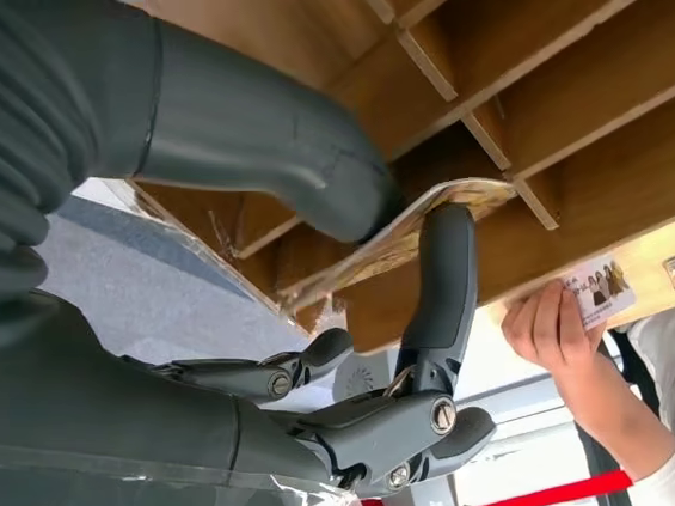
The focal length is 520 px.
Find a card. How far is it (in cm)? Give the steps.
Position in the image: (596, 280)
Opposite edges: (579, 300), (625, 277)
Size in the image = sqrt((625 - 579)^2 + (300 - 277)^2) = 51 px
Real size: about 4.8 cm
Distance = focal length * real size / size in the image = 520 * 4.8 / 51 = 48.9 cm
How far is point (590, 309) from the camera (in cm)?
47.5
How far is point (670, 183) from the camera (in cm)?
15.0
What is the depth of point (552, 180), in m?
0.174
